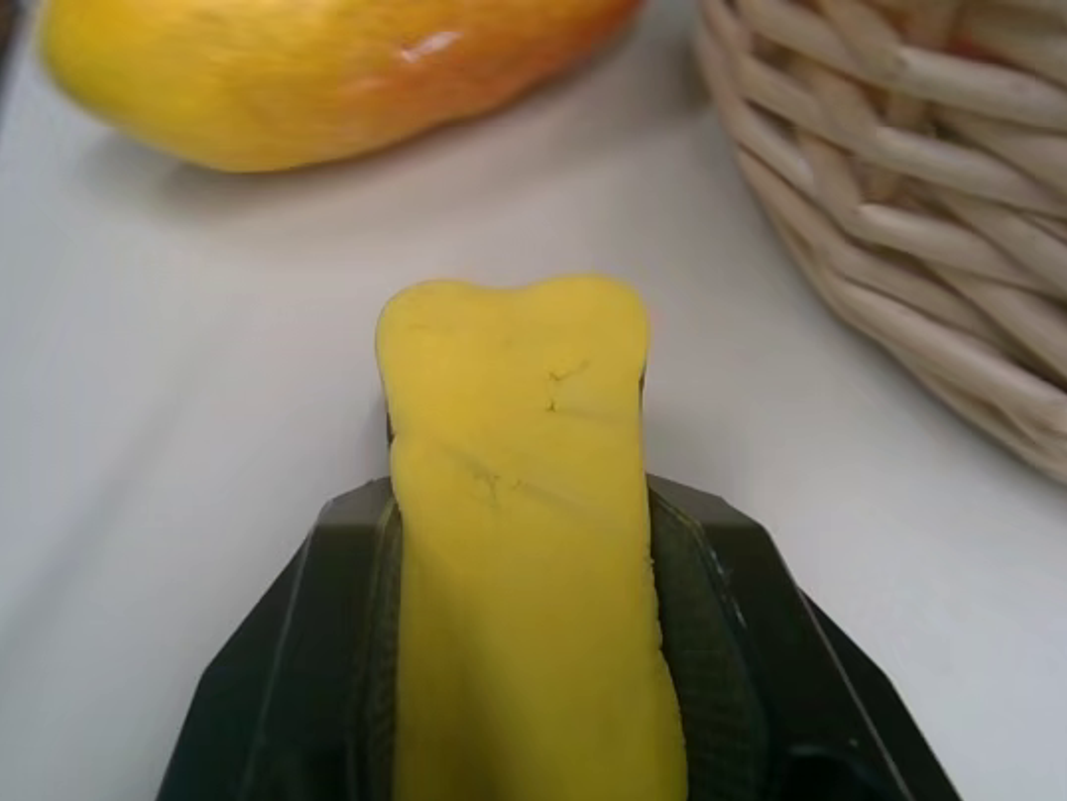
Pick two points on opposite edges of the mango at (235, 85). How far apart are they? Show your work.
Real span ≈ 8.5 cm
Opposite edges: (58, 85), (536, 85)
Span in the image = 536 - 58 = 478 px
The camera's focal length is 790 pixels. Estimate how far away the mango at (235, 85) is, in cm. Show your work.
Depth = focal length · real span / span in the image = 790 · 8.5 / 478 = 14.0 cm
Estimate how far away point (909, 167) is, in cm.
9.2
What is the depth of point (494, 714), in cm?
7.5
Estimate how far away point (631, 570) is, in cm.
7.8
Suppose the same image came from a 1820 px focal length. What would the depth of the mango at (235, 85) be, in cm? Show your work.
Depth = focal length · real span / span in the image = 1820 · 8.5 / 478 = 32.4 cm
